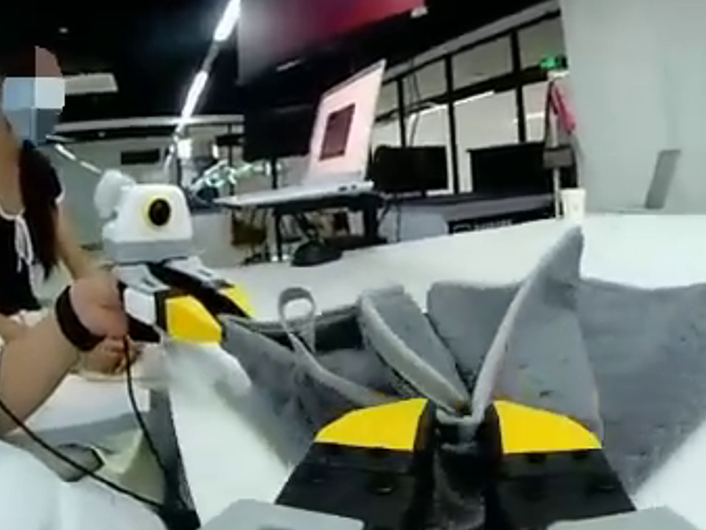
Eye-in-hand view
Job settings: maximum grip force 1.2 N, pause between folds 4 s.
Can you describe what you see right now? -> My black and yellow gripper is pinching grey fabric on a white table, with another yellow-tipped gripper held by a hand on the left, a person seated behind it, and an open laptop in the background of an office-like room.
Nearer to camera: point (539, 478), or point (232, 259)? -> Point (539, 478).
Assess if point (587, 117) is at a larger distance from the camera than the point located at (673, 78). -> Yes.
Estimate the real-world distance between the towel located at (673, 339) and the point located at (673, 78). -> 9.3 ft.
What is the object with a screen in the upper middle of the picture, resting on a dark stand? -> It is an open laptop.
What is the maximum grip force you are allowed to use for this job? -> 1.2 N
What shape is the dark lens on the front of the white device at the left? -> The dark lens is round.
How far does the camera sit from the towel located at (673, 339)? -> 0.7 ft.
